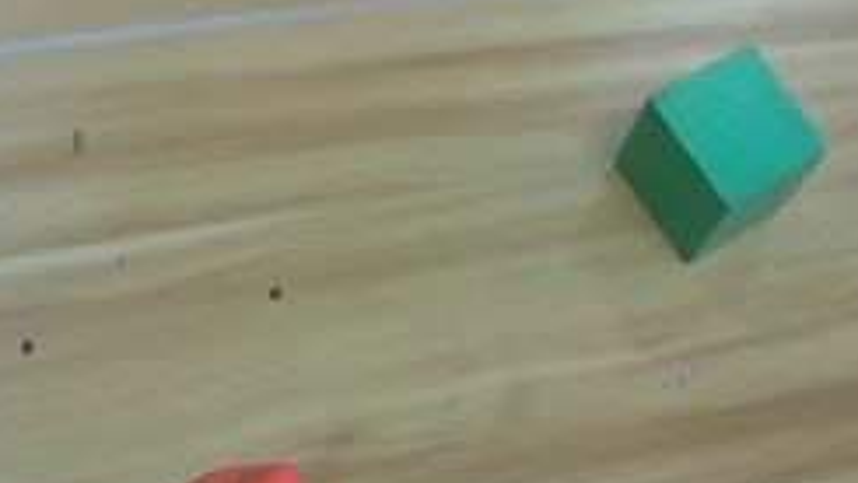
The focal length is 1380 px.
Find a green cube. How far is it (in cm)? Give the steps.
Location: (723, 155)
Endpoints: (641, 205), (793, 99)
Size in pixels = √((793 - 641)² + (205 - 99)²) = 185 px
Real size ≈ 5.6 cm
Depth = focal length × real size / size in pixels = 1380 × 5.6 / 185 = 41.8 cm
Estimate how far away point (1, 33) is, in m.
0.392
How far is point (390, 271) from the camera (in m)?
0.400
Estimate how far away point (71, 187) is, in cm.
38.4
